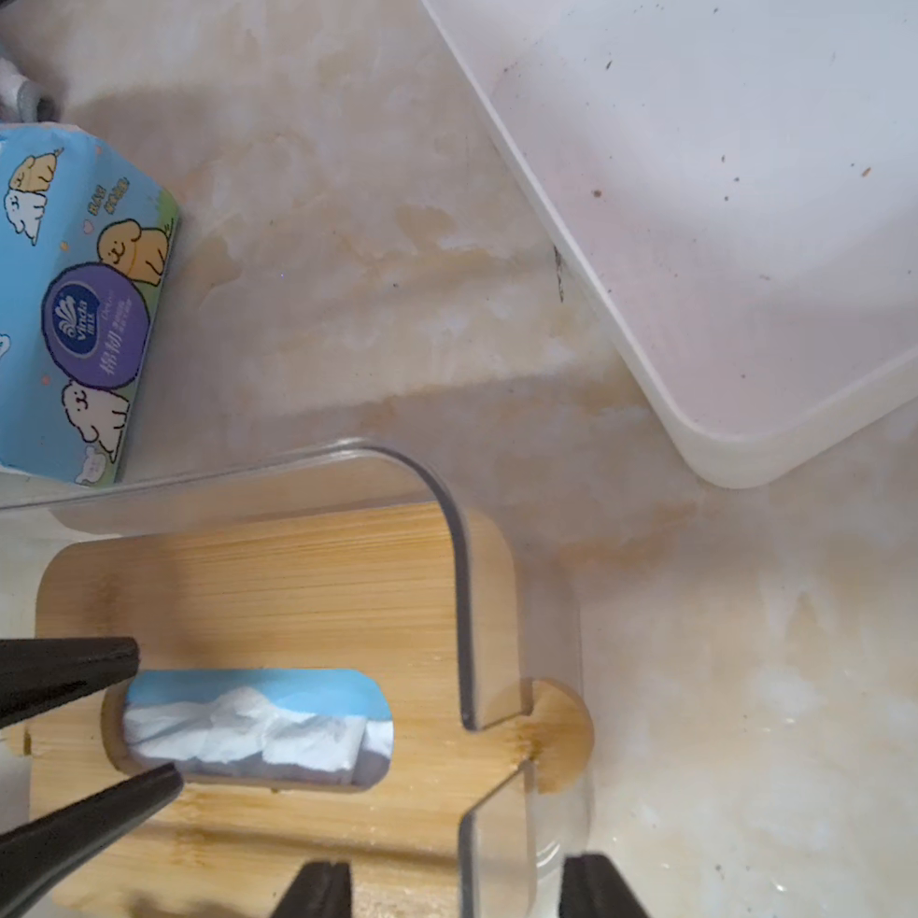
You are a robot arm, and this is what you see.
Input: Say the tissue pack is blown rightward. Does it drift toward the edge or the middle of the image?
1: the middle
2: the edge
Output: 1
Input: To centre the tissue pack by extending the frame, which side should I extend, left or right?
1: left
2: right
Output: 1
